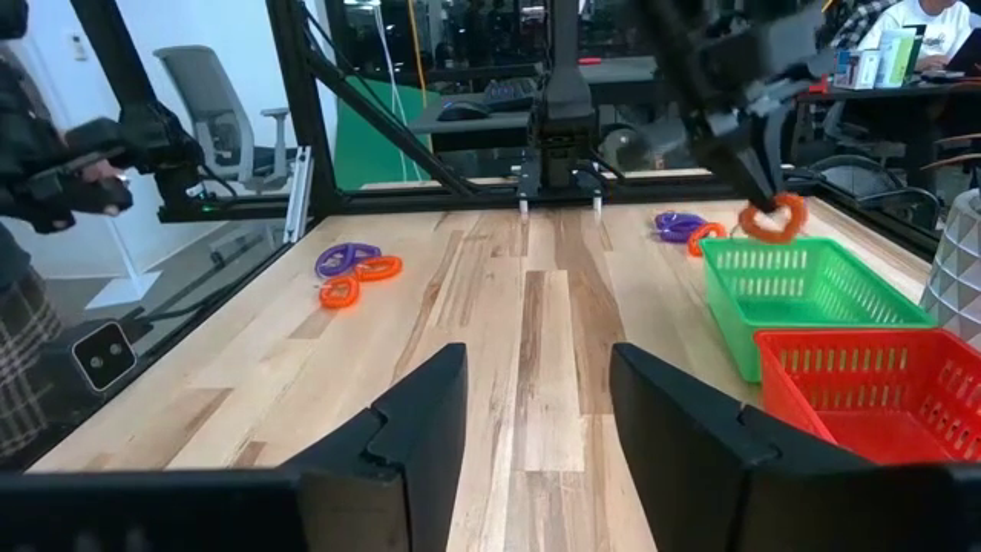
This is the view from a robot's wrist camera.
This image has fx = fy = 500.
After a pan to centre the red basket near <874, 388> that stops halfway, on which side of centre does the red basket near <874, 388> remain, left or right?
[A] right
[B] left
[A] right
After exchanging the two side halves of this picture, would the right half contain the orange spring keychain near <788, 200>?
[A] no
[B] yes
[A] no
